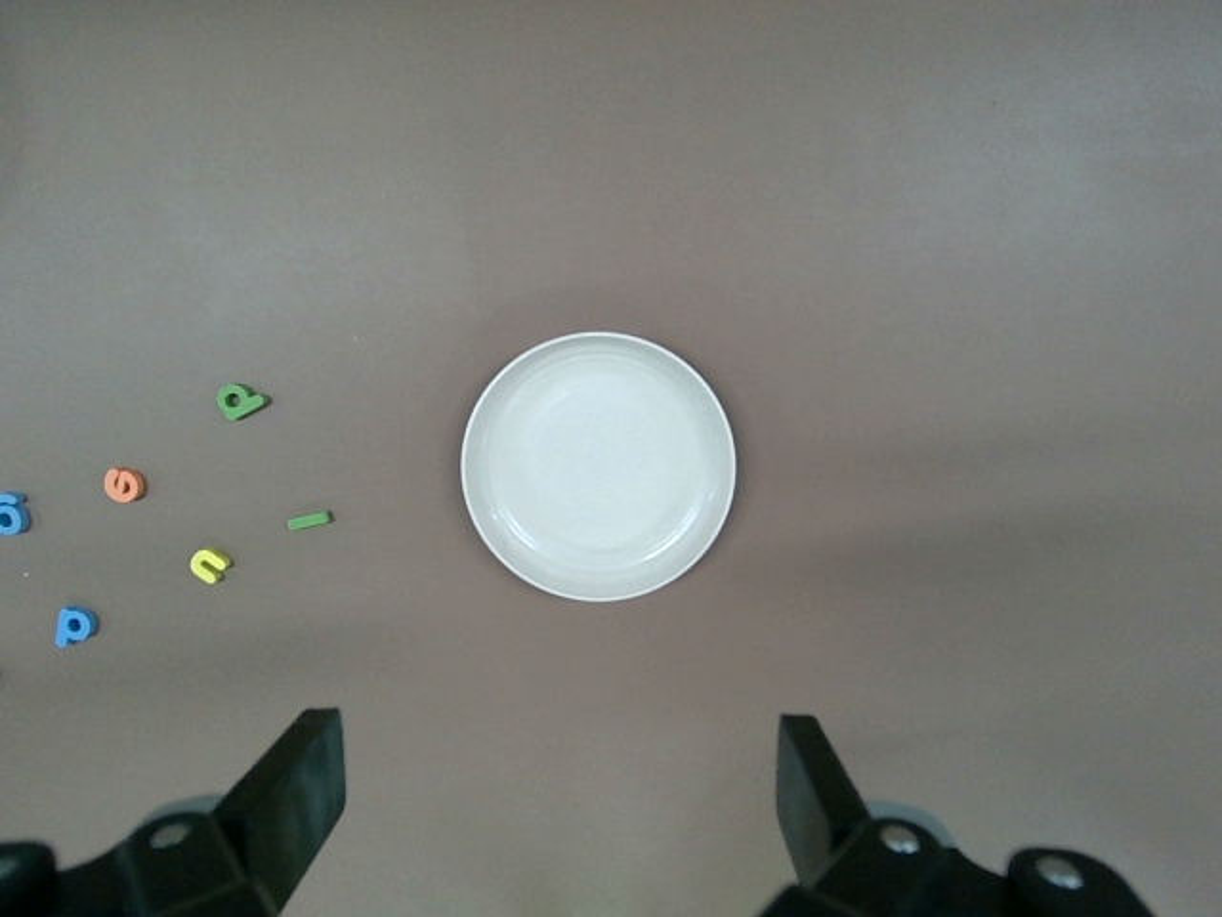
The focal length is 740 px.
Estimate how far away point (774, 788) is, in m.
0.61
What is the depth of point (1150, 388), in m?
0.54
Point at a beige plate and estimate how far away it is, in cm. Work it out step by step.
Position in the image: (596, 469)
Endpoints: (461, 468), (736, 468)
Apparent span = 736 - 461 = 275 px
Real span ≈ 19.9 cm
Depth = focal length · real span / apparent span = 740 · 19.9 / 275 = 53.5 cm
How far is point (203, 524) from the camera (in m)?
0.57
